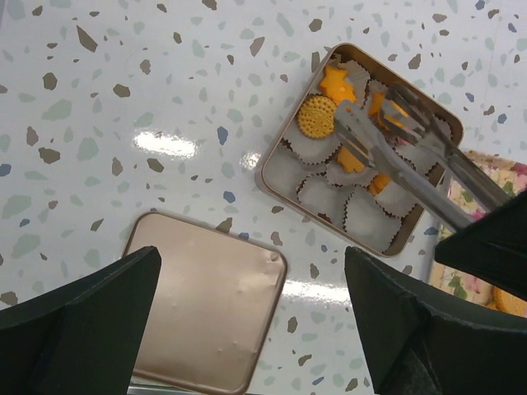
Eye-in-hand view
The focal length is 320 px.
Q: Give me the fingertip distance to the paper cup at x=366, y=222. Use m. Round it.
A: Roughly 0.28 meters.
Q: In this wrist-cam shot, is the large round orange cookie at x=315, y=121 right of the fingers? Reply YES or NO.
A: YES.
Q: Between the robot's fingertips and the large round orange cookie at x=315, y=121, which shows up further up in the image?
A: The large round orange cookie at x=315, y=121.
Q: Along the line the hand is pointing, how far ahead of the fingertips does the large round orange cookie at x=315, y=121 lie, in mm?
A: Roughly 238 millimeters.
